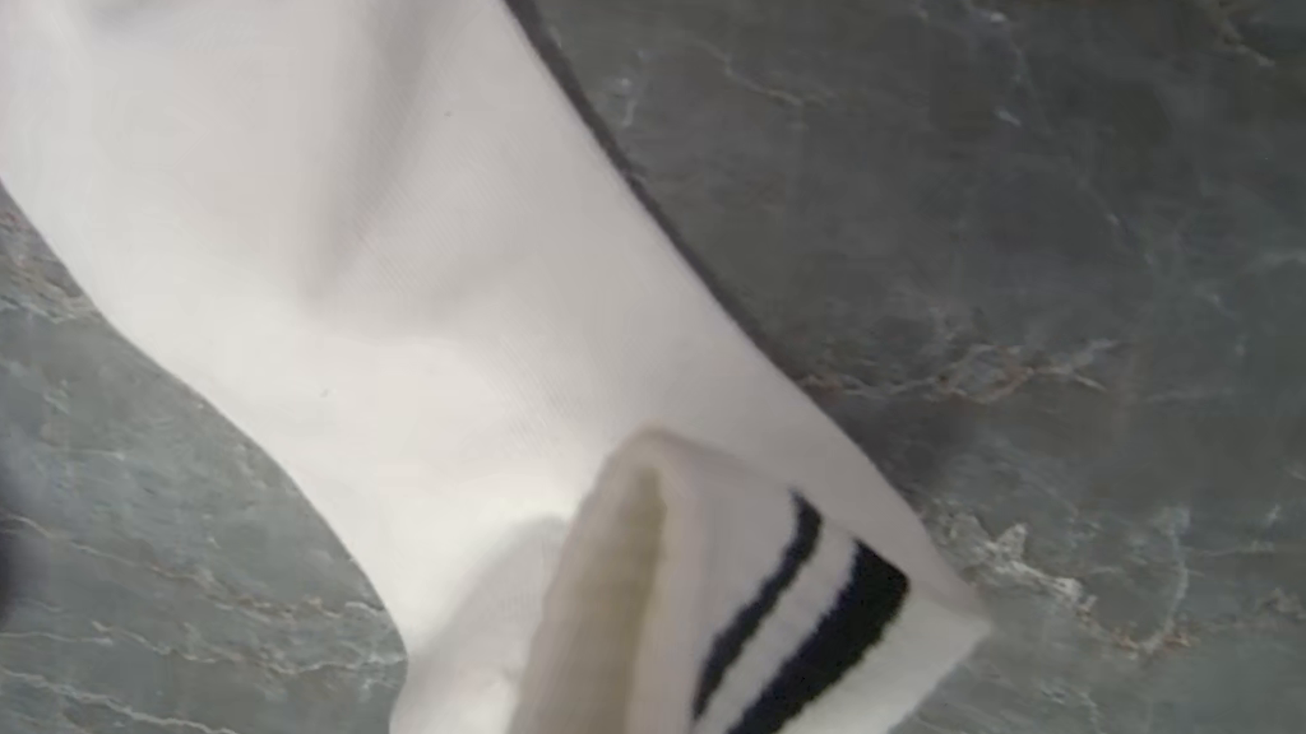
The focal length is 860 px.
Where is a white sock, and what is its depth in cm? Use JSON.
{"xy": [248, 84], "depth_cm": 11.5}
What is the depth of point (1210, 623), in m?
0.146
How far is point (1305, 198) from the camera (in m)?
0.123
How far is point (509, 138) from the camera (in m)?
0.124
